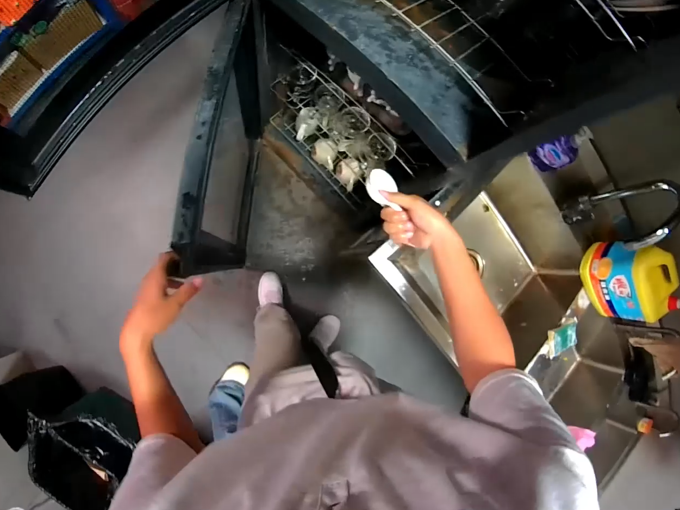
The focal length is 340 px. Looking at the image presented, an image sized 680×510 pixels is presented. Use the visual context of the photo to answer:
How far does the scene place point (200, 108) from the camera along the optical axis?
445 millimetres

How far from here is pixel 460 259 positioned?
0.464 m

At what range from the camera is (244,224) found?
4.015 feet

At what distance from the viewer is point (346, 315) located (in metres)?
1.393

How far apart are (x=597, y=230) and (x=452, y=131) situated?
571mm

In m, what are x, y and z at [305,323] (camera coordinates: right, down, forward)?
(-0.143, 0.282, 1.366)

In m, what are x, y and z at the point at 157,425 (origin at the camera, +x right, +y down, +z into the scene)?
(-0.231, 0.217, 0.340)

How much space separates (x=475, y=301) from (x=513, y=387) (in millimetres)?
140

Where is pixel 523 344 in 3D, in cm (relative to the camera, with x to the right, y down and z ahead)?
(49.0, 23.2, 77.2)

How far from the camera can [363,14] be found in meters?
0.456

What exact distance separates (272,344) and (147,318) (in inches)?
19.48

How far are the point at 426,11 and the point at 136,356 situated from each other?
2.389 feet

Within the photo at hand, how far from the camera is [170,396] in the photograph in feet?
1.190

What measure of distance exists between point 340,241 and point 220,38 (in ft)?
3.211

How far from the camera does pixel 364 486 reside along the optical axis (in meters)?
0.226

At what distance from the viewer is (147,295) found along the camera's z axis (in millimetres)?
383

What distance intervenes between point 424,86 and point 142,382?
0.579 meters

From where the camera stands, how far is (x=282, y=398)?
1.711 ft
